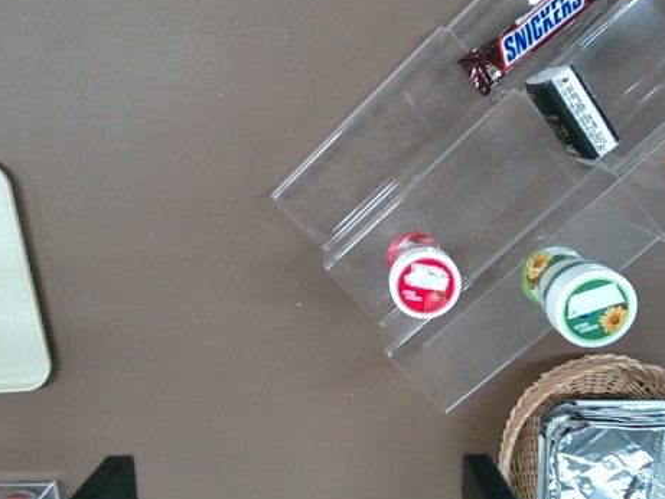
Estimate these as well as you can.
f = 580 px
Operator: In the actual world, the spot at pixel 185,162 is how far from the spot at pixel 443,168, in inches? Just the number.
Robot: 10.1
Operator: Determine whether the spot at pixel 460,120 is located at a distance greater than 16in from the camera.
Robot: Yes.
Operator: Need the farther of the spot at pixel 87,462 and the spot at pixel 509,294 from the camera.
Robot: spot at pixel 87,462
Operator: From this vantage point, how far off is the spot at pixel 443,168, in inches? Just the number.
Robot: 22.1
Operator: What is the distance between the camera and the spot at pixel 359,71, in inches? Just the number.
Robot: 21.6
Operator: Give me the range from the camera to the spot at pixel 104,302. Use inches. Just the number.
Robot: 24.2
